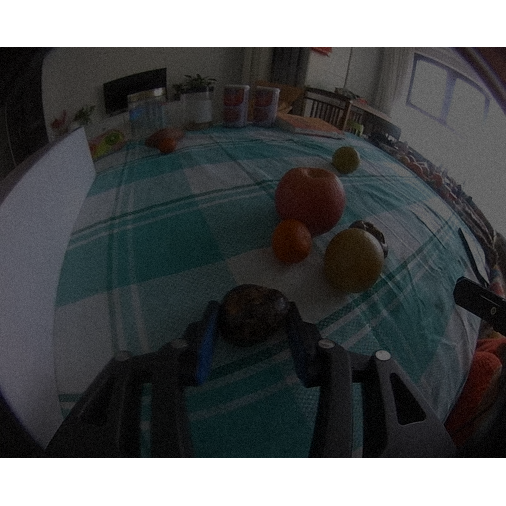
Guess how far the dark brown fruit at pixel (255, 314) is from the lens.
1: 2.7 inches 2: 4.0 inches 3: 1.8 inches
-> 2
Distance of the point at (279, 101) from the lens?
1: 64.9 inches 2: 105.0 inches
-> 1
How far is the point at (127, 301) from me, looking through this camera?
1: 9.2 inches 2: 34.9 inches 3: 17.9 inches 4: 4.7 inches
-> 4
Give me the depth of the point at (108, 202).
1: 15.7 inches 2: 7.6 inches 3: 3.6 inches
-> 2
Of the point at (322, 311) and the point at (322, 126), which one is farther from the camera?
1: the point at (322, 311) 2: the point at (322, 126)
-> 2
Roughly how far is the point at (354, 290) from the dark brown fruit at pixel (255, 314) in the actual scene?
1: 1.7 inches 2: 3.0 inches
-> 2
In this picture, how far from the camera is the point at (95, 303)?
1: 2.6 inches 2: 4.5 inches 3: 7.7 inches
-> 2
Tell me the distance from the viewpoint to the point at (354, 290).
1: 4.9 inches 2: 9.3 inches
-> 1
